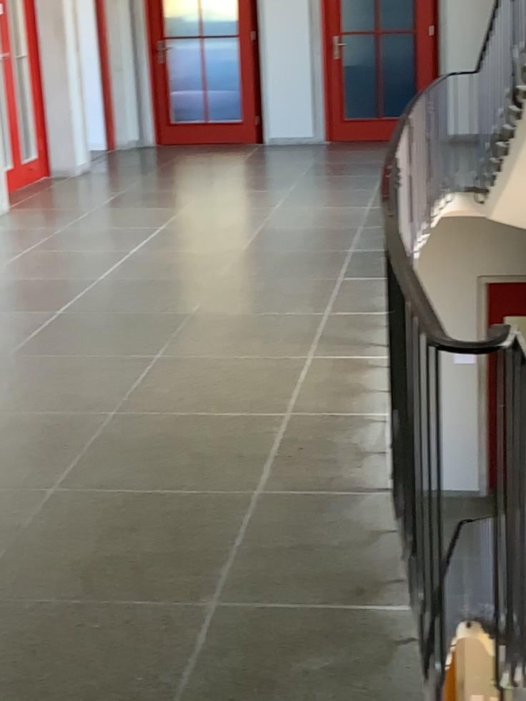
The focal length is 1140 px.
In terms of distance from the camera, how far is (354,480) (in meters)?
3.83

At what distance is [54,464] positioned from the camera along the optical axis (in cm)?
405

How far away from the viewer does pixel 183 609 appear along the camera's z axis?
3.13 m

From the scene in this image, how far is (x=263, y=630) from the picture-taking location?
119 inches

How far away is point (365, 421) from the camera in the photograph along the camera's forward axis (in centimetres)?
430

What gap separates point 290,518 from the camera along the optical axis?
11.8 ft

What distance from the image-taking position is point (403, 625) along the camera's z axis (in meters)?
3.01
